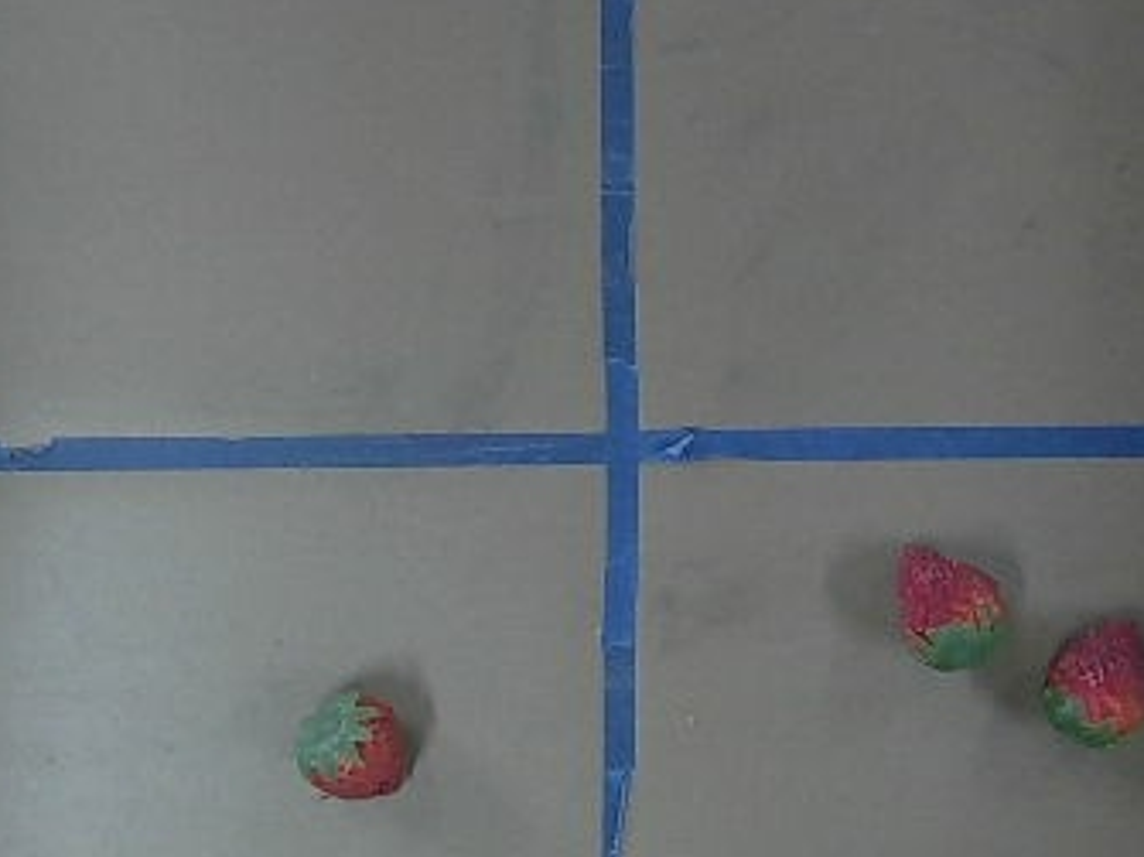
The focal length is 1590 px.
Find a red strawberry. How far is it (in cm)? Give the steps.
Position in the image: (1104, 681)
Edges: (1076, 637), (1125, 735)
Span in pixels = sqrt((1125 - 1076)^2 + (735 - 637)^2) = 110 px
Actual span ≈ 3.1 cm
Depth = focal length * actual span / span in pixels = 1590 * 3.1 / 110 = 44.8 cm
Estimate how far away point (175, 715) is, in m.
0.49
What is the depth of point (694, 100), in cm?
46.5
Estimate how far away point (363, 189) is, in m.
0.47
